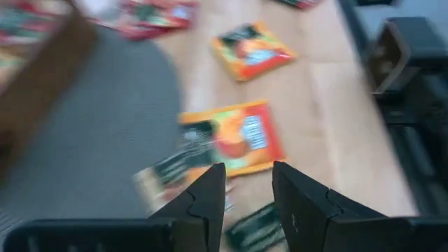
The remaining forward travel before the fingers are even with the orange sachet seen at (234, 137) is 2.9 in.
